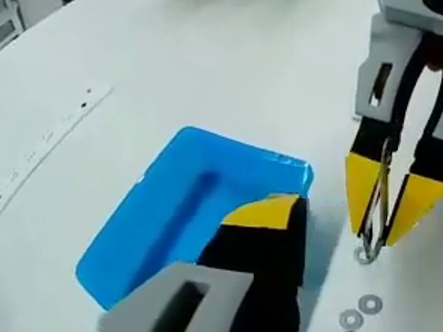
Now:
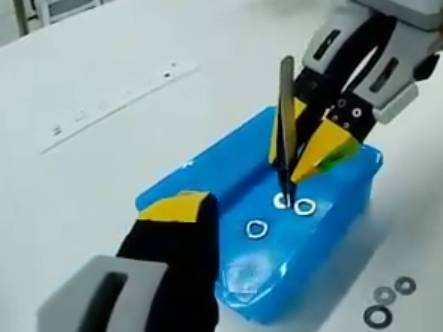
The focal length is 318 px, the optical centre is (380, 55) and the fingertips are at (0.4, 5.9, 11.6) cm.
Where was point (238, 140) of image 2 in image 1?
[172, 155]
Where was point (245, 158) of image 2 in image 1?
[184, 173]
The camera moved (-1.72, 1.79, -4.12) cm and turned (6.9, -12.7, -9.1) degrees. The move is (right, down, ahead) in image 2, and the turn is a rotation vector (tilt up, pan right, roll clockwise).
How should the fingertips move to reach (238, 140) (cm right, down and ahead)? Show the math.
Match in image 1: (172, 155)
Lens distortion: too large to triangulate
Depth by eye: about 25.0 cm
Right of the camera: about -12.4 cm
Down from the camera: about 7.4 cm
From the fingertips = (right, down, depth) - fingertips = (-12.4, 7.4, 25.0) - (0.4, 5.9, 11.6) = (-12.8, 1.5, 13.4) cm
Between the fingers? no
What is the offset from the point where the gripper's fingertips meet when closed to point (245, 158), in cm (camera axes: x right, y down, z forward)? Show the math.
Match in image 1: (184, 173)
Lens distortion: too large to triangulate
Depth by eye: about 26.1 cm
Right of the camera: about -12.3 cm
Down from the camera: about 9.4 cm
From the fingertips = (right, down, depth) - fingertips = (-12.3, 9.4, 26.1) - (0.4, 5.9, 11.6) = (-12.7, 3.5, 14.5) cm
Between the fingers? no
